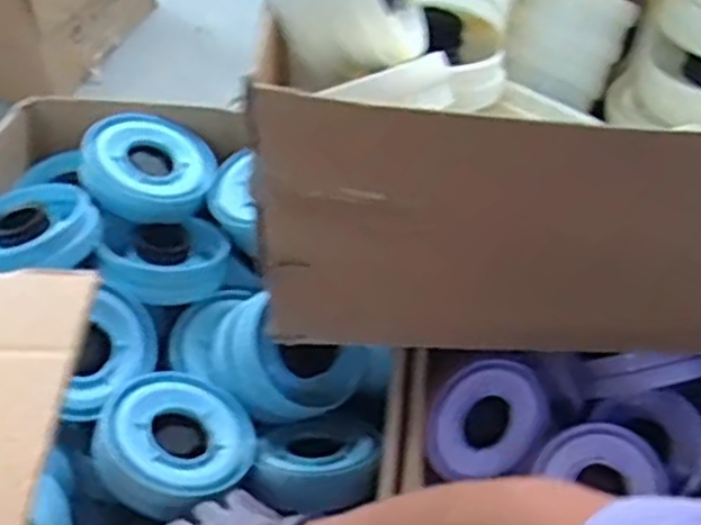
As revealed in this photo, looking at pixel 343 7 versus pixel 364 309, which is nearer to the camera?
pixel 343 7

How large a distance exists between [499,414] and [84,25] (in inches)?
43.93

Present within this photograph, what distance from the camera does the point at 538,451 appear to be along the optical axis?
2.627ft

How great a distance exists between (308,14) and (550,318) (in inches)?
12.32

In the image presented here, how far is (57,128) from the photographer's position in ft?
3.191

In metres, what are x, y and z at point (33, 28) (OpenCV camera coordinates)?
(-0.518, -0.386, 1.426)

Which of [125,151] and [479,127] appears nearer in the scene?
[479,127]

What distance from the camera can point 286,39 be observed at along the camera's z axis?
0.624m

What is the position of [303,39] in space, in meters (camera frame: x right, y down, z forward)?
(-0.033, -0.165, 0.618)

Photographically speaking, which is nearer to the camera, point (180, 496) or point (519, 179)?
point (519, 179)

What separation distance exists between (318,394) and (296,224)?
0.843 ft

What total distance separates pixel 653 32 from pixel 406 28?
26.1 centimetres

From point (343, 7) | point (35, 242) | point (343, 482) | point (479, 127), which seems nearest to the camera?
point (479, 127)

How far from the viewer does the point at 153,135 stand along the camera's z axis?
0.927 meters

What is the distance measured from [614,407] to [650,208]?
1.171ft

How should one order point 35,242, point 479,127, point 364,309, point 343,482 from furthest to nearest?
point 35,242 > point 343,482 > point 364,309 > point 479,127

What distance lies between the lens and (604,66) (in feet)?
2.638

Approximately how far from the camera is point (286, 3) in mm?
602

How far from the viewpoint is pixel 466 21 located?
71.5cm

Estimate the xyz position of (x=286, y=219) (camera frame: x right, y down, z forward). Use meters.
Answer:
(-0.045, -0.031, 0.609)

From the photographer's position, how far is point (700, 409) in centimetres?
88.1

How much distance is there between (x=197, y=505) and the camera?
680 millimetres

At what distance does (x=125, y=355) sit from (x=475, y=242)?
37.3 centimetres
